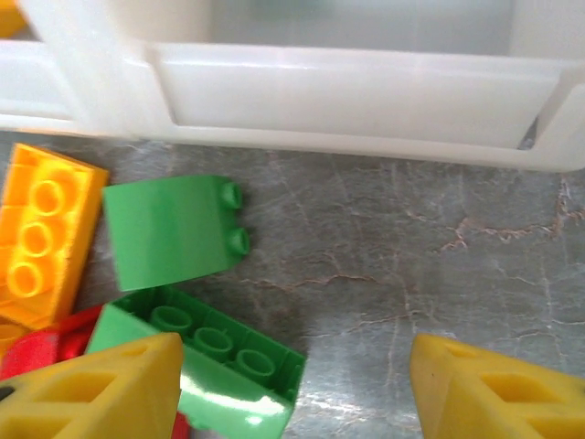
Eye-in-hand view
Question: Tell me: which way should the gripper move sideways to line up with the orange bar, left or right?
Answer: Left

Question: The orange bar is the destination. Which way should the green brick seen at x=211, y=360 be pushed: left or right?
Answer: Left

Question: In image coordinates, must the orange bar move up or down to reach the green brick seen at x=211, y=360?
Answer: Down

